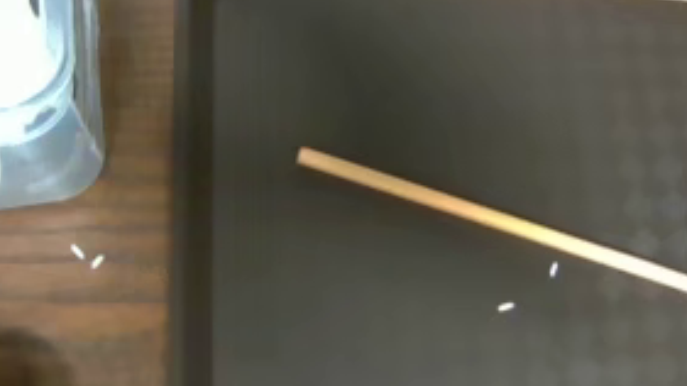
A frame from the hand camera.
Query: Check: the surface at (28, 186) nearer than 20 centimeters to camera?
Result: No
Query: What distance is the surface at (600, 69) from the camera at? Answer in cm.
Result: It's 36.2 centimeters away.
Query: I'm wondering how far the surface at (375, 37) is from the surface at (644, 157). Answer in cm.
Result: ~13.3 centimeters
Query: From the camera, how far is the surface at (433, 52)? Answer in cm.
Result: Looks like 36.0 centimeters.
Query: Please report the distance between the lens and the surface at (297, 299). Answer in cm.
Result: Its depth is about 31.7 centimeters.
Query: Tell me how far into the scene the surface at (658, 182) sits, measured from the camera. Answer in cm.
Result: I'd estimate 34.3 centimeters.
